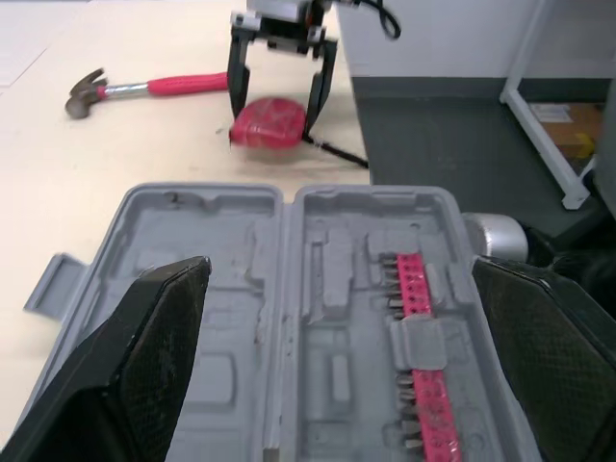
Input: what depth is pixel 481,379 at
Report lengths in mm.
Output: 208
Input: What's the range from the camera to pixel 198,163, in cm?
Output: 33.5
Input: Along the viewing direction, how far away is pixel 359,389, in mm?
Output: 206
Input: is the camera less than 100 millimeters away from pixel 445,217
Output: No.
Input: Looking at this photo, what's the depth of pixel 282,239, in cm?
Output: 26.1
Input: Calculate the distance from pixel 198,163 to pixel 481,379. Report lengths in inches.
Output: 10.7
